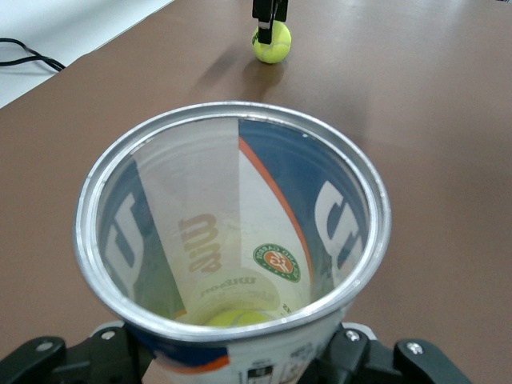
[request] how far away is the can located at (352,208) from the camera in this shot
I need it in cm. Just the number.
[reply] 12.0
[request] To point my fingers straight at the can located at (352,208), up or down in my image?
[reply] up
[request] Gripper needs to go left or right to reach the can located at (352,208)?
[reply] right
